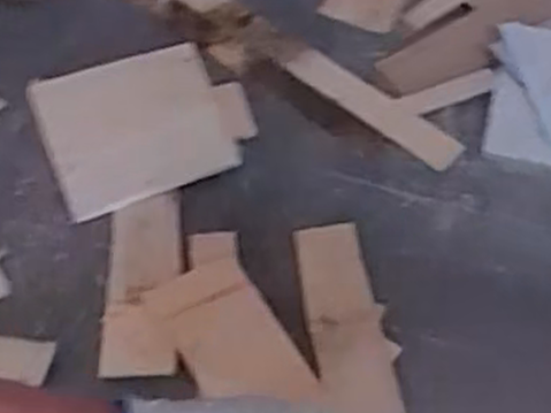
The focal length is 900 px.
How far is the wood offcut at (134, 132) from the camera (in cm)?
180.4
